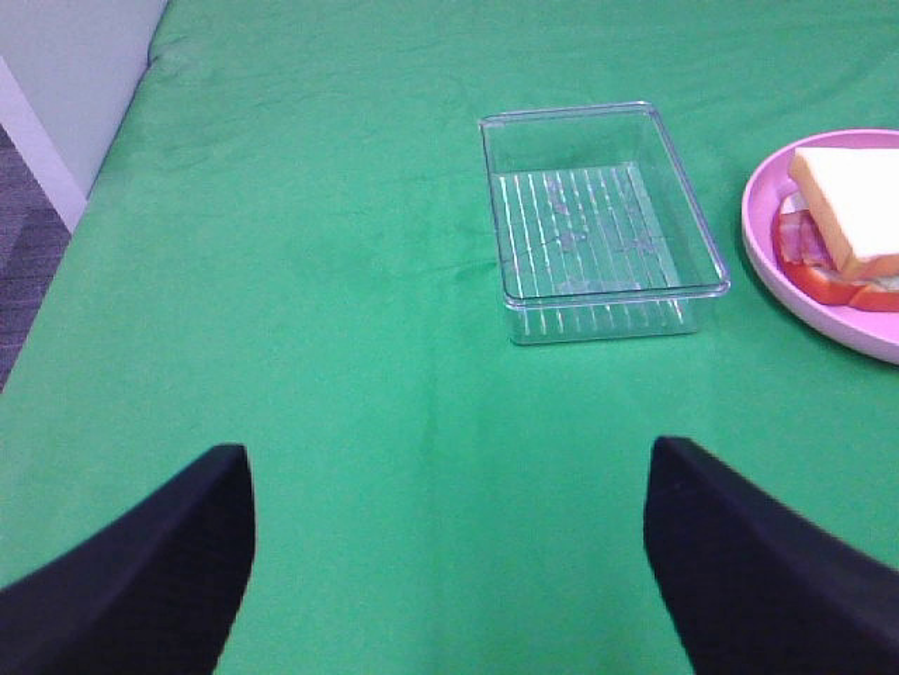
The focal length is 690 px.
How far are the fingers' ends from the sandwich @ (850, 227)? Measure in cm. Number only.
39.6
Sideways adjustment for the tray @ (703, 253)? Measure in cm. Number only. Count right as positive.
16.5
How much more forward travel do the fingers need to be level with the tray @ (703, 253)? Measure in cm. Number only.
31.6
